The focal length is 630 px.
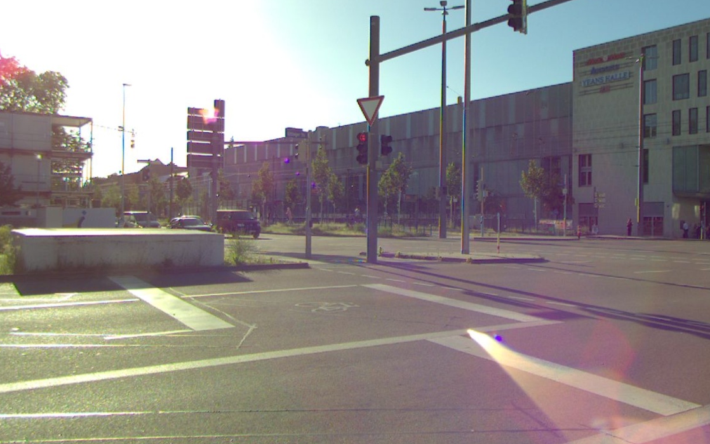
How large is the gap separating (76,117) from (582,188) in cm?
5429

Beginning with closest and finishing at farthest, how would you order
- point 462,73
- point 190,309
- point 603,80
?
point 190,309 < point 462,73 < point 603,80

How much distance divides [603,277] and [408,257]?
5.00m

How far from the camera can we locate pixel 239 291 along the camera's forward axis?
978 cm

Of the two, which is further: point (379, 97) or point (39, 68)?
point (39, 68)

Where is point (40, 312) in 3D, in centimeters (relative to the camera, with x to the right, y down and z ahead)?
(-393, 108, 775)

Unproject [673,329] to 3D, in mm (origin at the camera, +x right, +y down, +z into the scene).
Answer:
(3854, 1251, 7697)

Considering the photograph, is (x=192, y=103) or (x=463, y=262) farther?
(x=192, y=103)

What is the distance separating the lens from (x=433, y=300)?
9.47 metres

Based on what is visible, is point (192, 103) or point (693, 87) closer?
point (192, 103)

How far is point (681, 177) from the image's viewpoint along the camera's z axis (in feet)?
211

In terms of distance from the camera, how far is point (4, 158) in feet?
144

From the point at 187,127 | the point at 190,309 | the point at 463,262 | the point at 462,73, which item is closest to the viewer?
the point at 190,309

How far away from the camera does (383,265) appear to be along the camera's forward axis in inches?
570

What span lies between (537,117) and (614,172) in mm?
12562

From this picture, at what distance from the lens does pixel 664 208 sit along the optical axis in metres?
65.6

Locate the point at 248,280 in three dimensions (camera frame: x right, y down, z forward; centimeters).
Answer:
(-191, 100, 1116)

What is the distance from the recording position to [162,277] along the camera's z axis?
36.4ft

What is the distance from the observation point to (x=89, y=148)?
46.0 metres

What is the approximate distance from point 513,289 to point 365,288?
8.39ft

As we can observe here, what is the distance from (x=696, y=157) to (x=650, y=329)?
64191 millimetres

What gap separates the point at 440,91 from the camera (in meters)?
40.6

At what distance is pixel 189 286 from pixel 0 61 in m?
66.2
